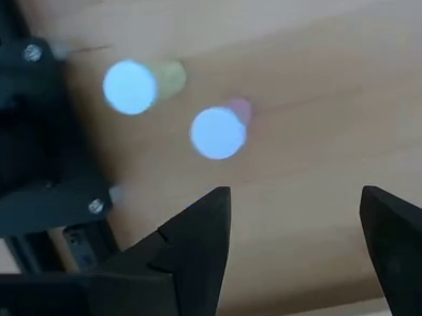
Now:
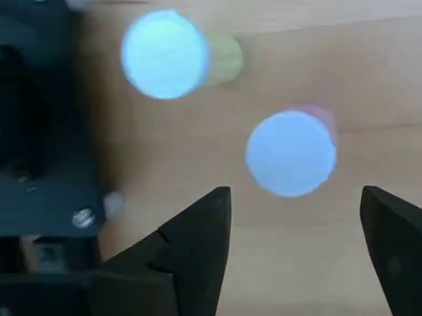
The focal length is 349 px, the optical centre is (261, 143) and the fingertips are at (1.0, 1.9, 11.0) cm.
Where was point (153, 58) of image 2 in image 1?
[124, 91]
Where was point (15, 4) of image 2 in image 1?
[19, 65]
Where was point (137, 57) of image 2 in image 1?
[114, 92]
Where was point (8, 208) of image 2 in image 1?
[39, 209]
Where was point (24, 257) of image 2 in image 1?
[53, 244]
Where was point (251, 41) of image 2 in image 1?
[190, 61]
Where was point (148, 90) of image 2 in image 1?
[126, 111]
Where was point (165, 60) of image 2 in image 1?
[131, 91]
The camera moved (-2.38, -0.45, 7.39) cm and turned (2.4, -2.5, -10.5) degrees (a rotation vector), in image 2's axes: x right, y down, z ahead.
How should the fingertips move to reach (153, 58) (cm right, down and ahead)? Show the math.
Same point in image 1: (124, 91)
Lens distortion: small
With the camera's turn undone = (124, 91) rotated by (-2.4, 2.5, 10.5) degrees = (152, 84)
Parallax in y = 84 - 58 = 26 px
Pixels from centre = 84 - 143 = -59 px
Depth = (focal length · move down - pixels from centre · move ahead) / parallax = (349 · (-0.45) - (-59) · 7.39) / 26 = (-157.05 - (-436.01)) / 26 = 278.96 / 26 = 10.7 cm
Right of the camera = (x - centre x) · depth / focal length = (153 - 261) · 10.7 / 349 = -3.3 cm
Down from the camera = (y - centre y) · depth / focal length = (58 - 143) · 10.7 / 349 = -2.6 cm
From the fingertips = (right, down, depth) - fingertips = (-3.3, -2.6, 10.7) - (1.0, 1.9, 11.0) = (-4.3, -4.5, -0.3) cm
Is that point where the fingertips would close? no
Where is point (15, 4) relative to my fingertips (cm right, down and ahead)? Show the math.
Same point in image 1: (19, 65)
Lens distortion: small
With the camera's turn undone = (19, 65) rotated by (-2.4, 2.5, 10.5) degrees = (59, 42)
Parallax in x = 59 - 15 = 44 px
Pixels from centre = 59 - 261 = -202 px
Depth = (focal length · move right - pixels from centre · move ahead) / parallax = (349 · (-2.38) - (-202) · 7.39) / 44 = (-830.62 - (-1492.78)) / 44 = 662.16 / 44 = 15.0 cm
Right of the camera ≈ -10.8 cm
Down from the camera ≈ -6.1 cm
From the fingertips = (right, down, depth) - fingertips = (-10.8, -6.1, 15.0) - (1.0, 1.9, 11.0) = (-11.8, -8.0, 4.0) cm
Is that point where the fingertips would close? no
